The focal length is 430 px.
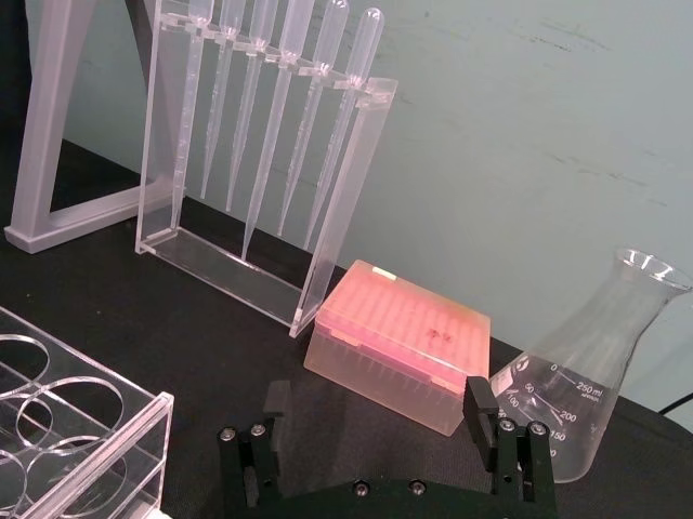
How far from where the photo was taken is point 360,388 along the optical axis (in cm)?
29.1

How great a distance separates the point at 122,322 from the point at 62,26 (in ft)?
0.643

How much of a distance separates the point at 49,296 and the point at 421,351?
0.258 metres

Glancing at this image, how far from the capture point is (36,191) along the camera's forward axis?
0.304 meters

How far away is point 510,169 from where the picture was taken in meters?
0.587

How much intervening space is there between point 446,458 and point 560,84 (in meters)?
0.477

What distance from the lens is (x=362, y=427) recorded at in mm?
272

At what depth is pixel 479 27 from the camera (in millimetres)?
533

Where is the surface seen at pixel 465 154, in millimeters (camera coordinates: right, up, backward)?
(168, 150, -599)

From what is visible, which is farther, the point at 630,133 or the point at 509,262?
the point at 509,262

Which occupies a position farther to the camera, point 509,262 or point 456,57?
point 509,262

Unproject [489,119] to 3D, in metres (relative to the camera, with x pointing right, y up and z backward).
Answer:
(0.194, 0.190, -0.571)

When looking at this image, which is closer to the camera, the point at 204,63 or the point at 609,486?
the point at 609,486

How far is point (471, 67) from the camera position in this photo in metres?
0.554

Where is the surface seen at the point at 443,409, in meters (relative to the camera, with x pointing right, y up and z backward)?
(0.063, -0.096, -0.273)

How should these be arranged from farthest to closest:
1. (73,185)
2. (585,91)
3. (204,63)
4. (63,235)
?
(204,63)
(585,91)
(73,185)
(63,235)

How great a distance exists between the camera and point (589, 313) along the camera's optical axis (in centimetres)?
24.6

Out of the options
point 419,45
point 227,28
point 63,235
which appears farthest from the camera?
point 419,45

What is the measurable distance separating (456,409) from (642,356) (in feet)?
1.772

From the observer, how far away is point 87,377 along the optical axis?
0.243 meters

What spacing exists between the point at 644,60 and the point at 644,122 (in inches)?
2.81

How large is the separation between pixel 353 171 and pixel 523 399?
17.9 centimetres

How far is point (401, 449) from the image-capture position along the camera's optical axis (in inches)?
10.49
